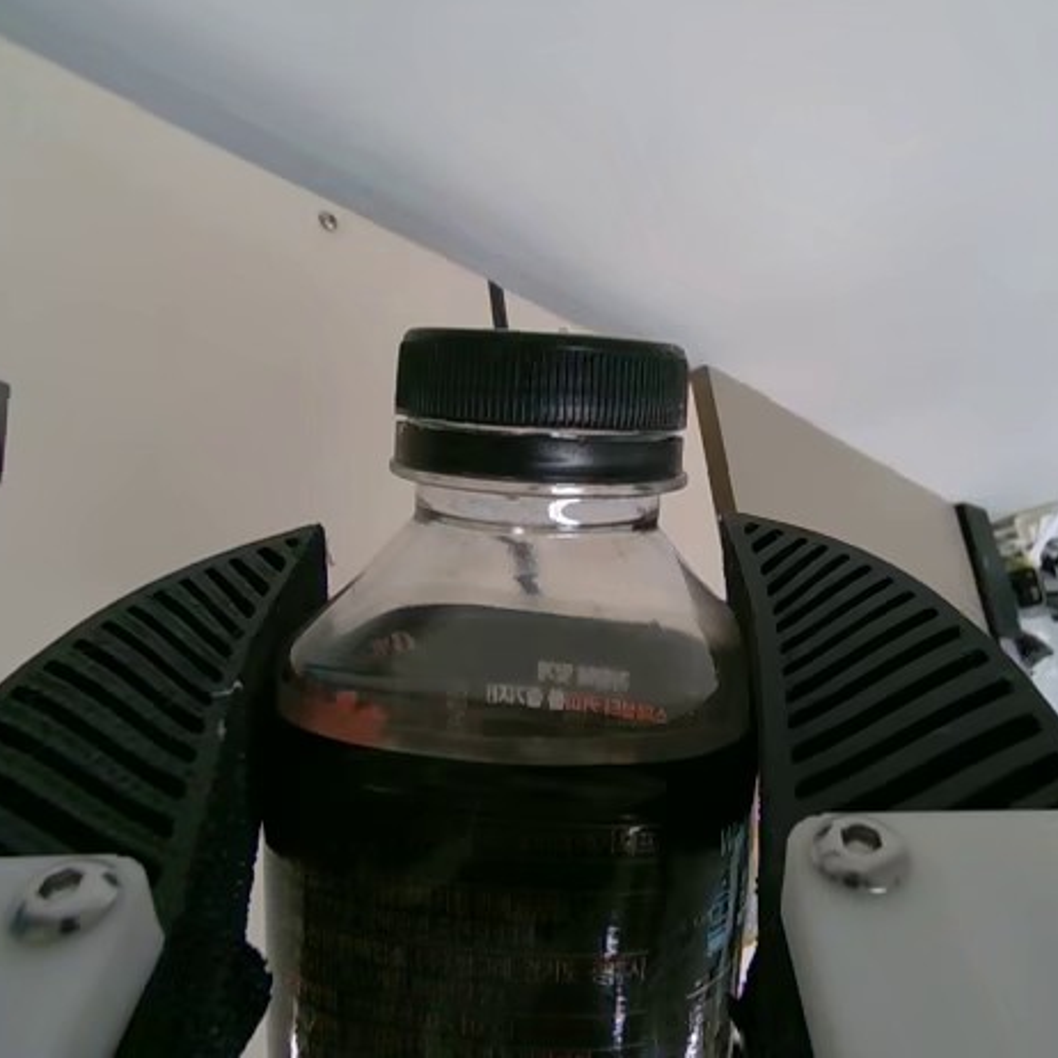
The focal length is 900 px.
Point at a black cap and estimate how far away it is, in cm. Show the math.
Location: (488, 381)
Opposite edges: (536, 482), (545, 336)
Size in pixels = sqrt((545 - 536)^2 + (482 - 336)^2) = 146 px
Actual size ≈ 1.6 cm
Depth = focal length * actual size / size in pixels = 900 * 1.6 / 146 = 9.9 cm
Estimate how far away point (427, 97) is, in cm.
53.8
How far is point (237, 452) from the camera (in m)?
0.48
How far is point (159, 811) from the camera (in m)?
0.08
